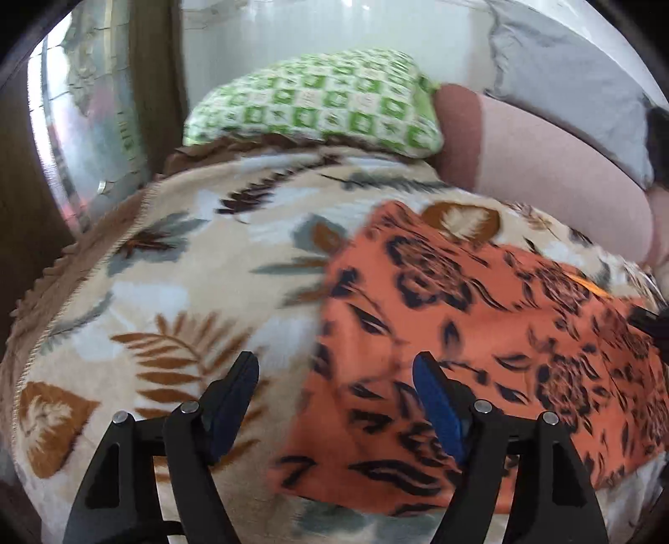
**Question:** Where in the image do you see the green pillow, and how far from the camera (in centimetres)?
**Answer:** 317,104, 34.2 cm

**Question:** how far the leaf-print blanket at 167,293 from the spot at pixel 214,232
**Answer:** Best guess: 9.8 cm.

